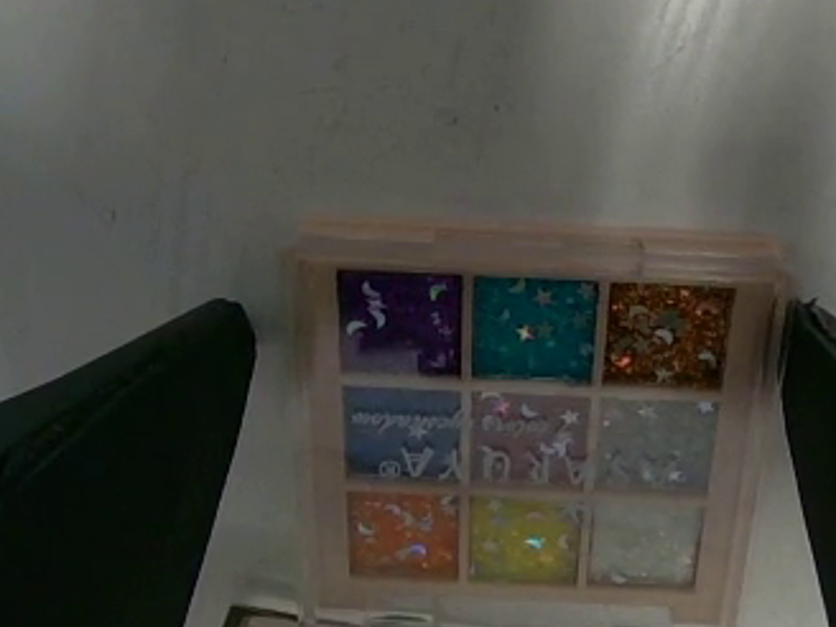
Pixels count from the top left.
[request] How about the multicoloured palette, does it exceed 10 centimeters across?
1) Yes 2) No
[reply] 2
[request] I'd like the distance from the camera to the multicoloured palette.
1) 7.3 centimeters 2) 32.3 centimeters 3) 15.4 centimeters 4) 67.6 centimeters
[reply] 3
